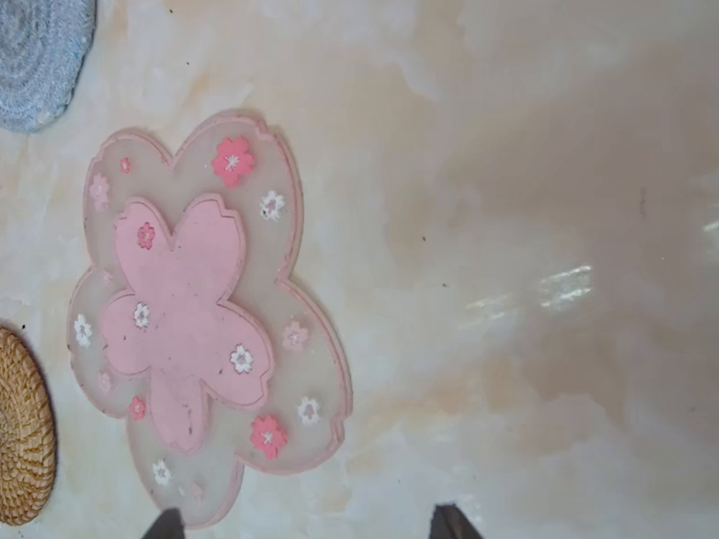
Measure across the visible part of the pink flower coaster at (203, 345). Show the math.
Real size ≈ 13.2 cm
Edges: (149, 137), (240, 484)
Size in pixels = sqrt((240 - 149)^2 + (484 - 137)^2) = 359 px
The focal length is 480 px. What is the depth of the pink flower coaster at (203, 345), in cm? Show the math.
Depth = focal length * real size / size in pixels = 480 * 13.2 / 359 = 17.6 cm
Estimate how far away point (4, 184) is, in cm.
26.6
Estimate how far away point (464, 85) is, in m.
0.125
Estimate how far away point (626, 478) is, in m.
0.111
